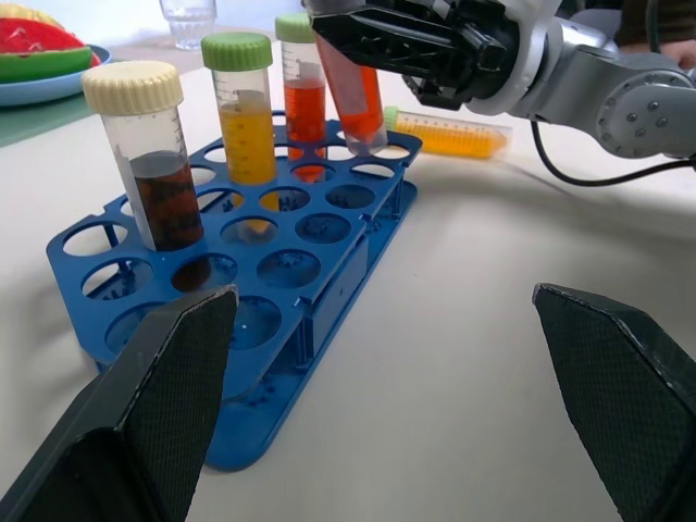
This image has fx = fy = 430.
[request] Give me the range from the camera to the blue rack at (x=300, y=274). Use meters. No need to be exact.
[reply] Somewhere near 0.19 m.
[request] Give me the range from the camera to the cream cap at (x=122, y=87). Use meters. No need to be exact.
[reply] Somewhere near 0.16 m.
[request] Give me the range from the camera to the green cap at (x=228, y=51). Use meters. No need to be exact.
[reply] Somewhere near 0.21 m.
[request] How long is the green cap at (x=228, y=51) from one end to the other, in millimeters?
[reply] My estimate is 34 mm.
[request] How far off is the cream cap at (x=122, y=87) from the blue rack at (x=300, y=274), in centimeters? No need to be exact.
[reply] The distance is about 10 cm.
